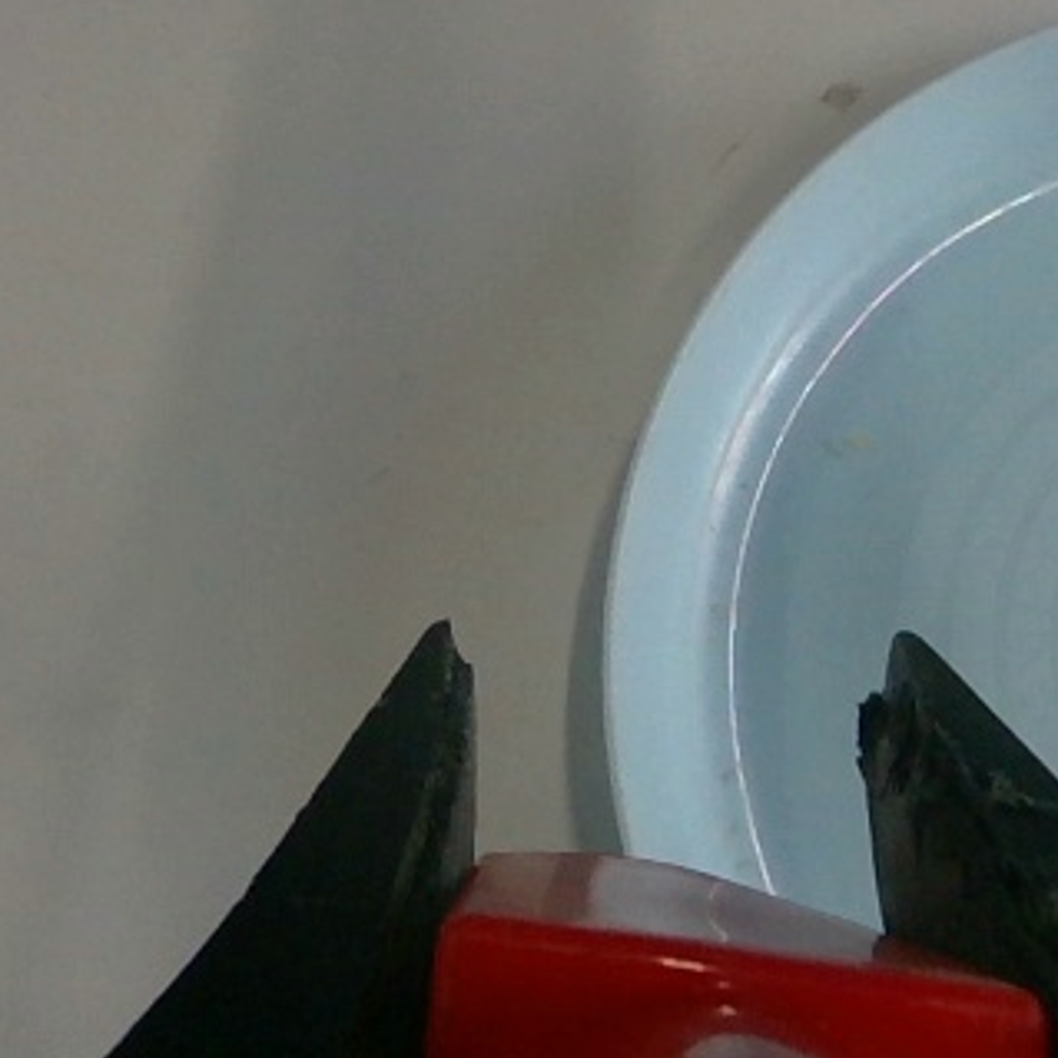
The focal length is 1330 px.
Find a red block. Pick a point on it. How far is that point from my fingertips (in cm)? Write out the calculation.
Where the fingertips would meet: at (666, 666), depth ~ 10.1 cm
Red block: at (615, 996), depth ~ 6.6 cm
Ahead = object depth - fingertip depth = 6.6 - 10.1 = -3.5 cm
Right of the fingertips ~ -0.6 cm
Down from the fingertips ~ 0.9 cm
Total distance = sqrt(ahead**2 + right**2 + down**2) = sqrt((-3.5)**2 + (-0.6)**2 + 0.9**2) = 3.7 cm
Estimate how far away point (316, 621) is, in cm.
19.4
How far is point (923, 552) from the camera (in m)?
0.18
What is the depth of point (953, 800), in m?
0.08
